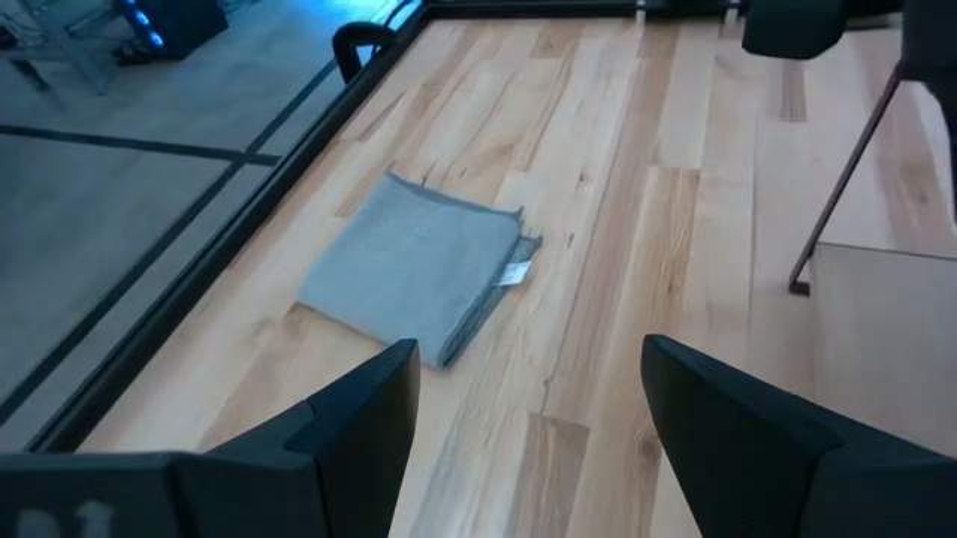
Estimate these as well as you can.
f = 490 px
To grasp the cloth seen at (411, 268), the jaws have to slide left.
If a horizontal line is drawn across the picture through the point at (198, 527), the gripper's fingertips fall above it.
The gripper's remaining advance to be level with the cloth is 28.4cm.
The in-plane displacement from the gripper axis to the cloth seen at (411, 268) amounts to 7.0cm left and 7.7cm down.
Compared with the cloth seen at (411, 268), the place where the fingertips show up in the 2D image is lower.
